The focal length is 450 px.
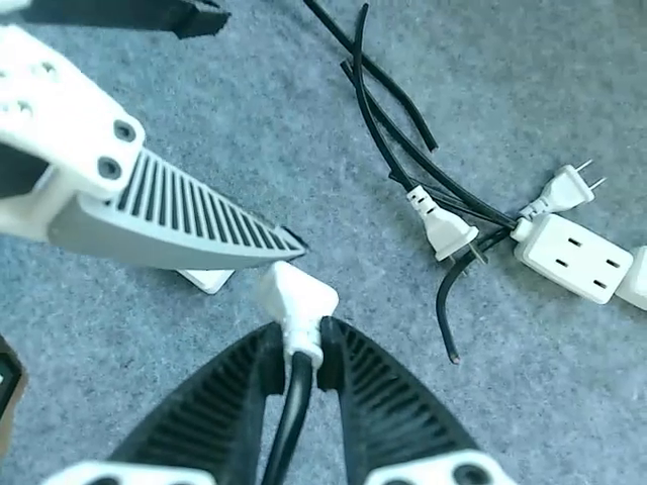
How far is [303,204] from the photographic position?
240 millimetres

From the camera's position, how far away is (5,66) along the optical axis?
0.086 metres

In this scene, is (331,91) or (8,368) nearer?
(8,368)

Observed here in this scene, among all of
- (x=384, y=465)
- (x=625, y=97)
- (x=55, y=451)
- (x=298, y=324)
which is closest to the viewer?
(x=384, y=465)

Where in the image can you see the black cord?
[288, 414]

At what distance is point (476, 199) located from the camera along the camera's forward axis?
24.2 centimetres

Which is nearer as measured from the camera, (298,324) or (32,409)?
(298,324)

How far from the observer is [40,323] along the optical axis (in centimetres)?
21.1

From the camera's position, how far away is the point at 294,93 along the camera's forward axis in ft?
0.836

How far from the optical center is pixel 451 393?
22.7cm

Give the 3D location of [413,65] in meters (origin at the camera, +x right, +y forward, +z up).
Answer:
(0.047, 0.268, 0.104)

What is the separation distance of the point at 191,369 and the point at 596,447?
0.670 feet

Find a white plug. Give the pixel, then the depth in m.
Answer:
(298, 301), 0.128 m

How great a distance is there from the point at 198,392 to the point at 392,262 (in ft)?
0.517

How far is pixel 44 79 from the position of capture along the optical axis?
0.091m

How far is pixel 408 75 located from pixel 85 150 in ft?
0.698

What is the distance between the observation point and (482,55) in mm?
276

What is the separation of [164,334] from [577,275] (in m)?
0.203

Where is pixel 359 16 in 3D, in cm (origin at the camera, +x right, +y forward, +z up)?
(1.5, 26.9, 13.3)
